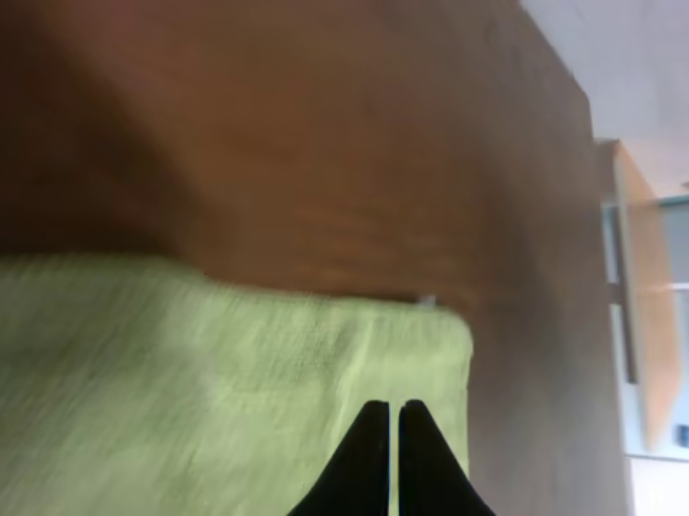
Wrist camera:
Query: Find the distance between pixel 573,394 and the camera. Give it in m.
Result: Its depth is about 0.606 metres.
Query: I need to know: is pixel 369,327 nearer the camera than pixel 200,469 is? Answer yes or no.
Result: No.
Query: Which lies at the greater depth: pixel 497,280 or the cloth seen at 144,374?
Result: Pixel 497,280 is further.
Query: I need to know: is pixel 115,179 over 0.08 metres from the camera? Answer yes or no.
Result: Yes.
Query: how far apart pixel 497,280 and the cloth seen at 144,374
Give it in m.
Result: It comes to 0.324 metres.
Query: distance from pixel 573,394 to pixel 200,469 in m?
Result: Approximately 0.579 metres.
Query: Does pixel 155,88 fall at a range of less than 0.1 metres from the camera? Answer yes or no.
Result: No.
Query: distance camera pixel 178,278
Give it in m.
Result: It's about 0.170 metres away.
